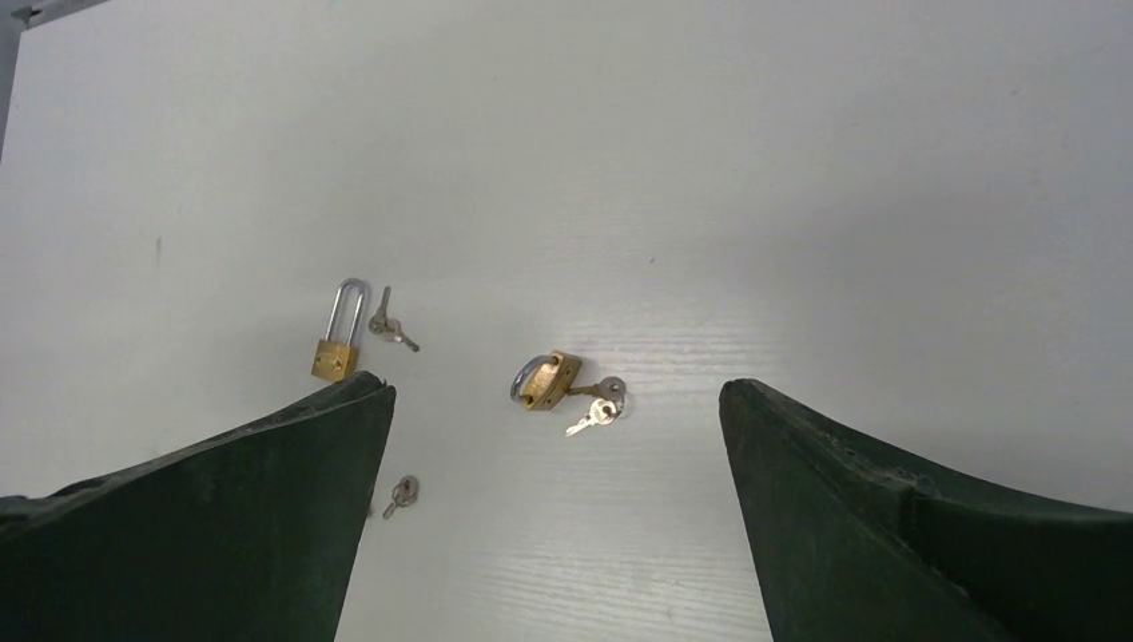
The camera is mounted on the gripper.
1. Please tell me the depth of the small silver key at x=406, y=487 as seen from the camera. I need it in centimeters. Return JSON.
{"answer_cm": 37.9}
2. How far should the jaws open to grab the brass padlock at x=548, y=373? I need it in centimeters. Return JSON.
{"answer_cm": 2.8}
